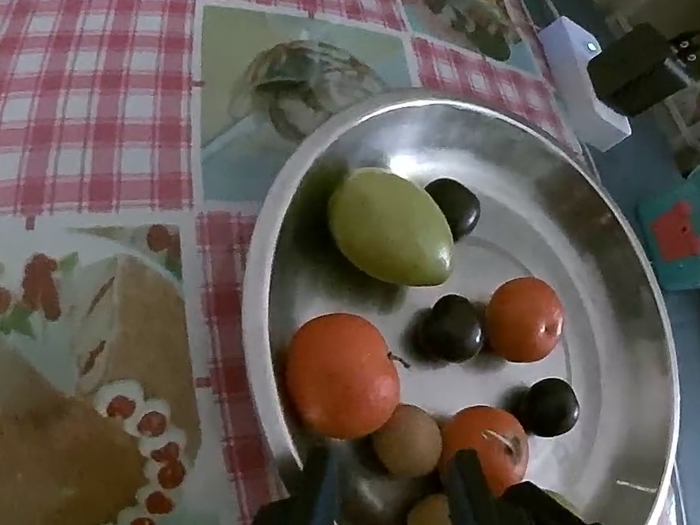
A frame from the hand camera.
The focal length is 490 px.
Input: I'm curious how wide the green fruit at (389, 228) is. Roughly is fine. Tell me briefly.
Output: Around 0.05 meters, I'd say.
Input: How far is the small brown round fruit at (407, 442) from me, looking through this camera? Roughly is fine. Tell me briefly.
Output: 0.17 meters.
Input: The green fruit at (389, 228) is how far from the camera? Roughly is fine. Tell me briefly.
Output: Around 0.17 meters.
